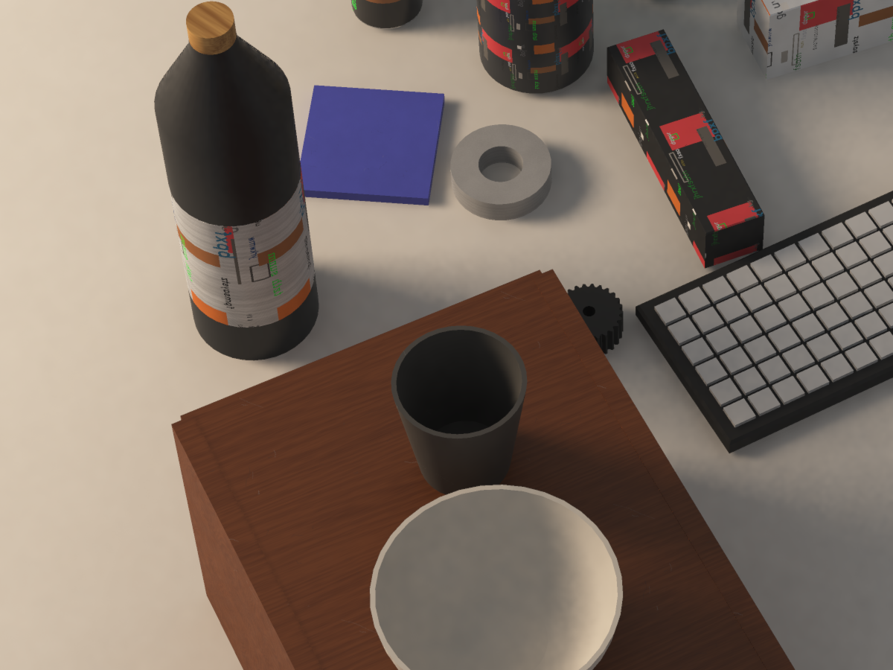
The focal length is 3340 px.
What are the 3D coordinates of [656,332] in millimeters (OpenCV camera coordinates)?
(144, -2, 2285)

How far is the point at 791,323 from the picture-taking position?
228.3cm

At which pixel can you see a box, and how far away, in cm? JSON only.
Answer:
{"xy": [685, 149], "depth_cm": 233.9}

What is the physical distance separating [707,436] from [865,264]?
0.172 metres

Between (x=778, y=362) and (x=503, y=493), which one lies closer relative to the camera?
(x=503, y=493)

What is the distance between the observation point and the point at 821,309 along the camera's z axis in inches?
89.97

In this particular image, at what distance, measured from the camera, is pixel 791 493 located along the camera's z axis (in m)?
2.222

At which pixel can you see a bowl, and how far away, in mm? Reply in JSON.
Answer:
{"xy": [496, 584], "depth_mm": 1949}

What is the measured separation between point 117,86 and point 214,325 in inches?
10.06

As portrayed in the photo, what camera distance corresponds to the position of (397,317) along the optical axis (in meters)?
2.318

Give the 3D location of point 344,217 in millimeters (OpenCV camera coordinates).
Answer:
(-72, -84, 2370)

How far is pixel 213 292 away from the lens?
7.368 ft

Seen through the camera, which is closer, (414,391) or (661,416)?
(414,391)

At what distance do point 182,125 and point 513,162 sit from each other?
0.350 m

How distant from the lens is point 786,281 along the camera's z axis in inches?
90.56

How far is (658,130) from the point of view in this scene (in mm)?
2349

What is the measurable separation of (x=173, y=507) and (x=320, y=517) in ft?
0.895

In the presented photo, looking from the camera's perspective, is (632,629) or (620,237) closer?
(632,629)

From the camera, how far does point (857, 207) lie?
2337mm
